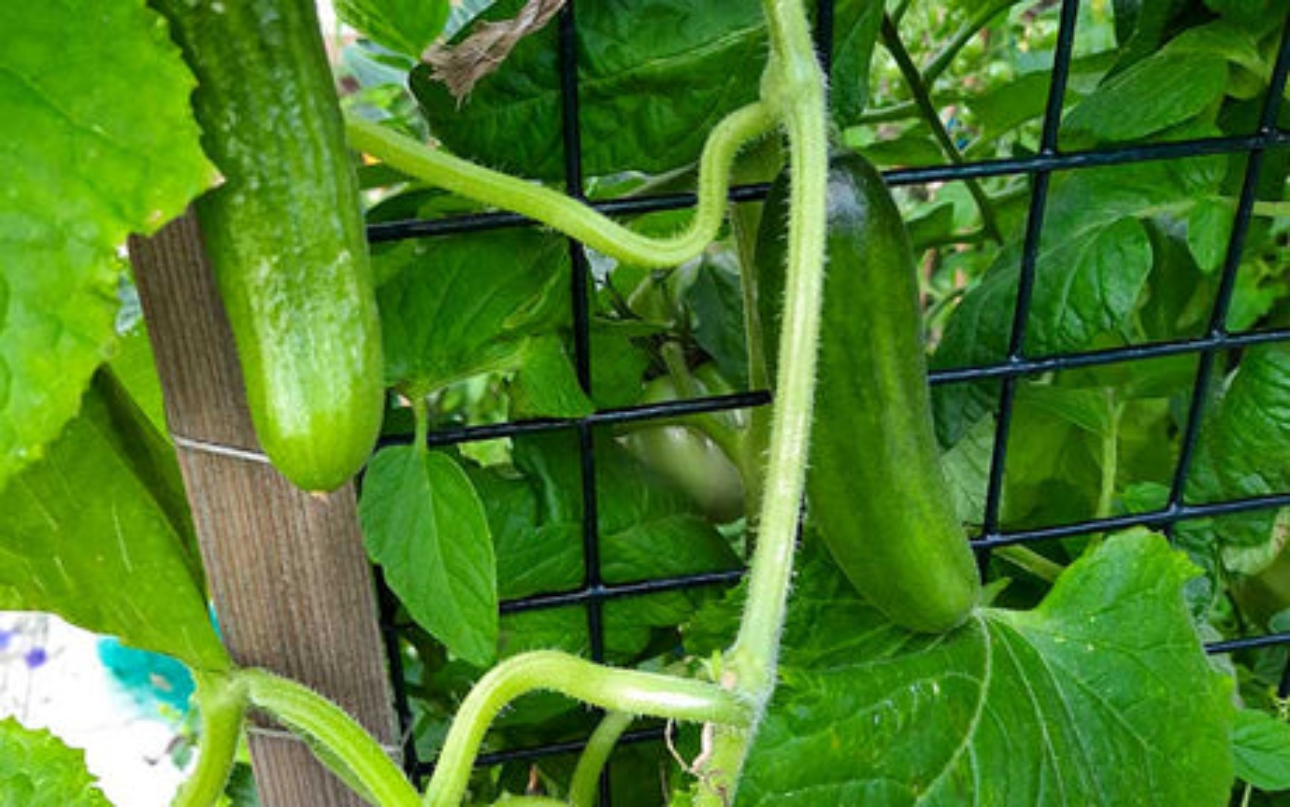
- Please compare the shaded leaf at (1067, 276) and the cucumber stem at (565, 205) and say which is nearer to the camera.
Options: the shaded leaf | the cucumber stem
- the cucumber stem
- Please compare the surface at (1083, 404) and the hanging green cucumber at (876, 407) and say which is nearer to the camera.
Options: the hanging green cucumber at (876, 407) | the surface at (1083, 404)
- the hanging green cucumber at (876, 407)
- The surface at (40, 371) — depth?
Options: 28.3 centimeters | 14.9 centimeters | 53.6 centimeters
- 53.6 centimeters
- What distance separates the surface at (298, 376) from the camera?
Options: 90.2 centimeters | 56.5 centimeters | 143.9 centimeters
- 56.5 centimeters
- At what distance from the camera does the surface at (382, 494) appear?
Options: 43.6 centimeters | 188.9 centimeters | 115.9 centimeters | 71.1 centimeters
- 71.1 centimeters
